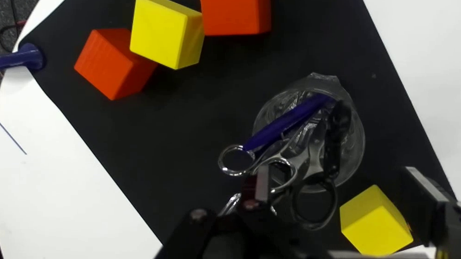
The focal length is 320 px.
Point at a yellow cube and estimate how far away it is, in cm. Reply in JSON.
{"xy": [167, 26], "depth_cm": 27.9}
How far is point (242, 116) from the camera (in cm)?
35.2
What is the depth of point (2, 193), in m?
0.486
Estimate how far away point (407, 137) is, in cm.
32.2
